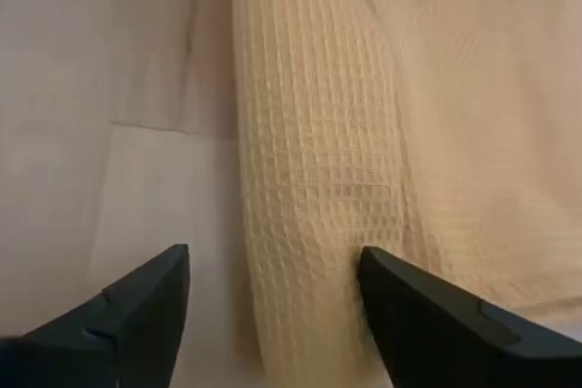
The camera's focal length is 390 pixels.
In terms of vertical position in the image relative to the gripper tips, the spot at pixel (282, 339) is further down.
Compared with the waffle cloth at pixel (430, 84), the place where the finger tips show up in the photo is lower.
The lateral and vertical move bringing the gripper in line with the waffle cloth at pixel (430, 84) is 6.2cm right and 4.2cm up.
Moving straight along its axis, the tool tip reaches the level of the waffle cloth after 5.8cm.
